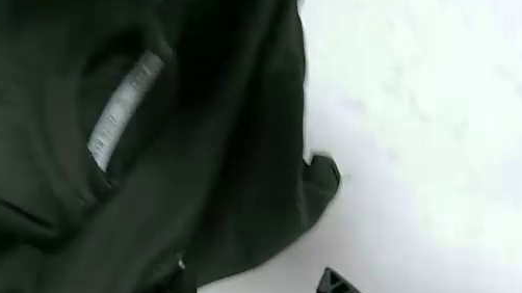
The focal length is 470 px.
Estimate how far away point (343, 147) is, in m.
0.250
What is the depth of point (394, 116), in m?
0.247
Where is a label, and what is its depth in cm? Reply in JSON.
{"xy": [125, 110], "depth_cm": 24.0}
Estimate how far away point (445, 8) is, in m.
0.239
